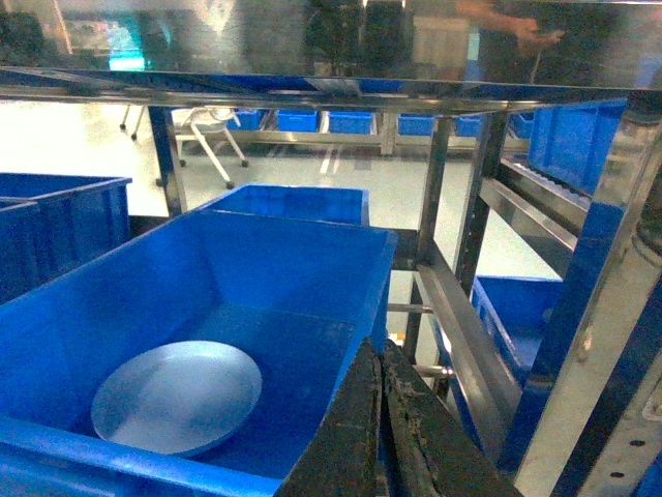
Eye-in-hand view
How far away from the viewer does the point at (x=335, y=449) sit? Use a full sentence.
In camera coordinates, the point at (x=335, y=449) has a depth of 7 cm.

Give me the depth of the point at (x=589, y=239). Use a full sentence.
The picture puts the point at (x=589, y=239) at a depth of 28 cm.

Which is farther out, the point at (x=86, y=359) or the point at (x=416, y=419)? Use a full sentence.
In terms of distance to the camera, between the point at (x=86, y=359) and the point at (x=416, y=419) the larger belongs to the point at (x=86, y=359).

